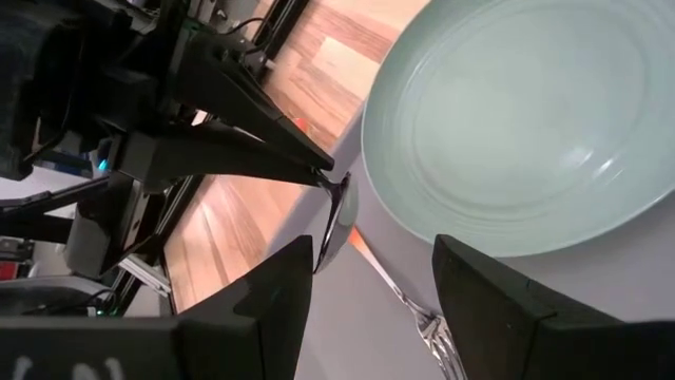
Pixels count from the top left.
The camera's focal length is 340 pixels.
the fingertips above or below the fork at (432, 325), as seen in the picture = above
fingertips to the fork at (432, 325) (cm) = right by 6, down by 14, forward by 12
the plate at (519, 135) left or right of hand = right
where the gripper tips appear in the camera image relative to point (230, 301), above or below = above
